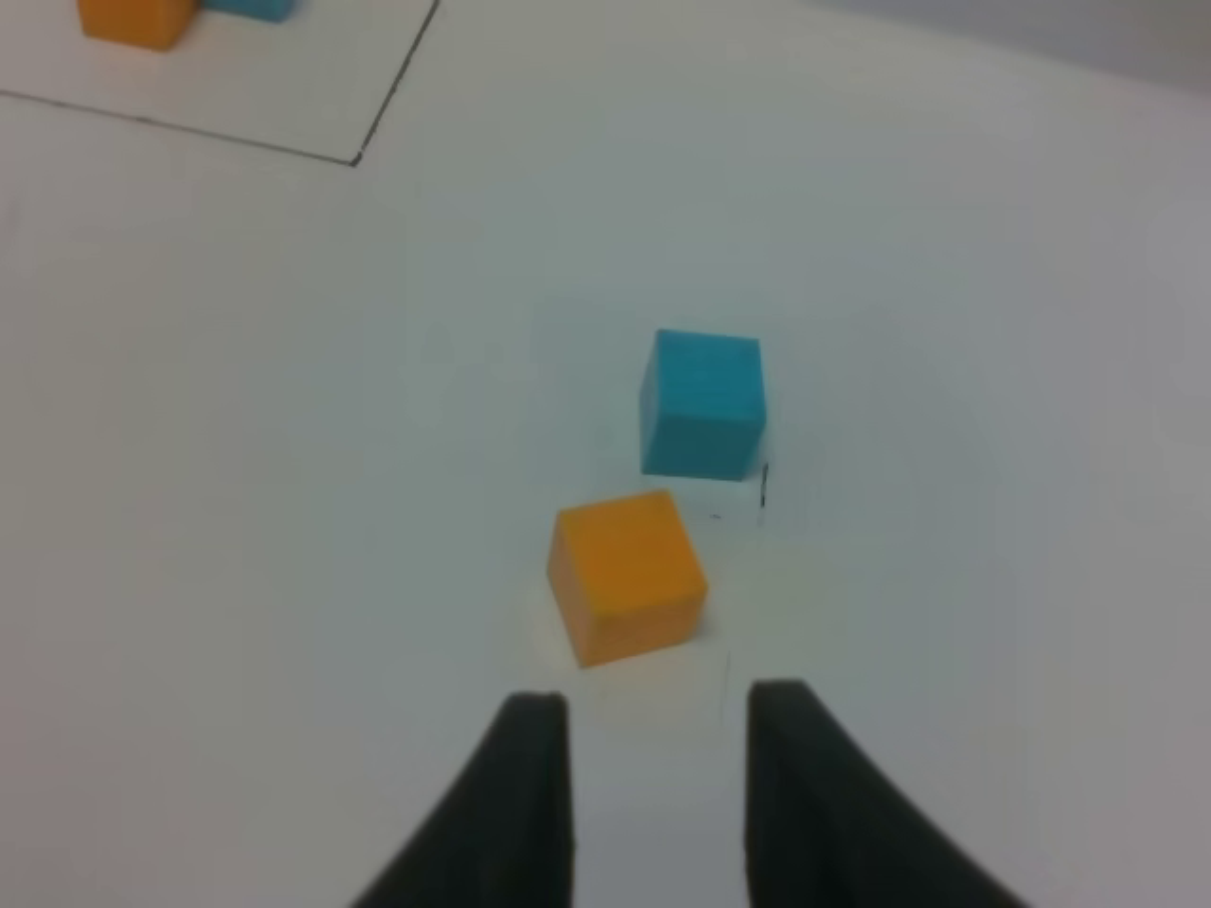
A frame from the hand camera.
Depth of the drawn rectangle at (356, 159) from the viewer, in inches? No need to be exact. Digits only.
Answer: 21
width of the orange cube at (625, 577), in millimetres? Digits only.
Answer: 50
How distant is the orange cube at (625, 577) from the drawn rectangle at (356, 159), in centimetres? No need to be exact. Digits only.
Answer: 28
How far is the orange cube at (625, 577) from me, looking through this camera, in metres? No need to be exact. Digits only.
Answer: 0.37
